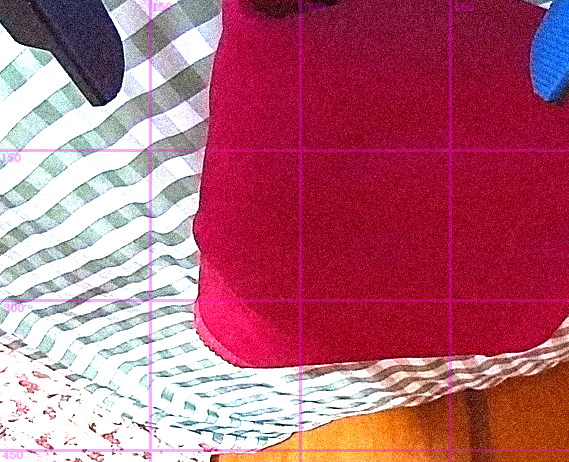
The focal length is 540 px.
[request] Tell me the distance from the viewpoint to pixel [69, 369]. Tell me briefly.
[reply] Somewhere near 50.8 cm.
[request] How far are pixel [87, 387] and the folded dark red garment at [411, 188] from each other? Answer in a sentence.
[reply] The distance is about 48.4 cm.
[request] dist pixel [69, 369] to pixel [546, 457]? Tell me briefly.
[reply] 51.3 cm or so.
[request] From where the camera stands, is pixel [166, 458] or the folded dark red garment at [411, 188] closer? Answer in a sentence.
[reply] It's the folded dark red garment at [411, 188].
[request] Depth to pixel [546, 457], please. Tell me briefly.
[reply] Roughly 49.1 cm.
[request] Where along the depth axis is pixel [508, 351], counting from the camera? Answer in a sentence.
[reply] It's 32.0 cm away.
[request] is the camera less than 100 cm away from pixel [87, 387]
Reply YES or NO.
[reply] YES
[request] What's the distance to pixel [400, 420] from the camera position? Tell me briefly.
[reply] Estimated at 61.8 cm.
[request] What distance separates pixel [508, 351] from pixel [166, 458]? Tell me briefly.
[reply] Around 54.1 cm, point to point.
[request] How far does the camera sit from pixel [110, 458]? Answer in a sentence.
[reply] The camera is 68.6 cm from pixel [110, 458].
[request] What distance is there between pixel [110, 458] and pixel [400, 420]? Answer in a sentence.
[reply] I get 40.7 cm.
